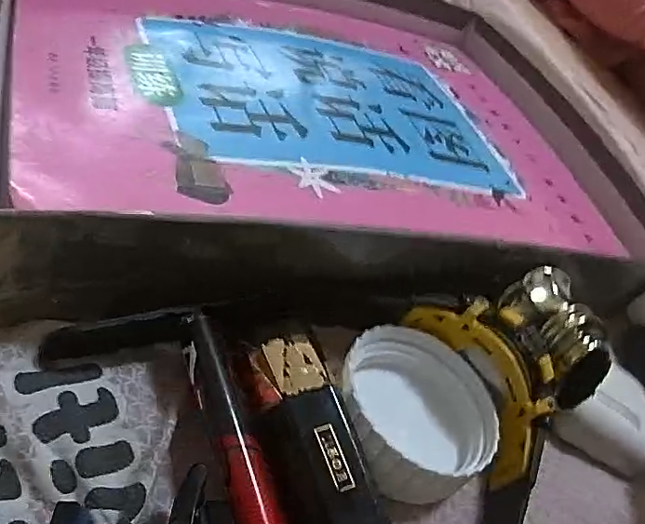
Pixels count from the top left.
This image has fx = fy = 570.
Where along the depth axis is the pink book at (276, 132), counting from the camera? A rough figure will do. Around 22 cm.
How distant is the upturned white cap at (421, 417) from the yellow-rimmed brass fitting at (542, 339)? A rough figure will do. Around 4 cm.
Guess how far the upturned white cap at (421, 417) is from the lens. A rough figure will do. Around 16 cm.
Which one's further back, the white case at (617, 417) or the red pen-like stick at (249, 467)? The white case.
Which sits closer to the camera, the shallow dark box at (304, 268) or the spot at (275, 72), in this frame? The shallow dark box at (304, 268).
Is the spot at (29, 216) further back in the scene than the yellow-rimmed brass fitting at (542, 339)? Nope.
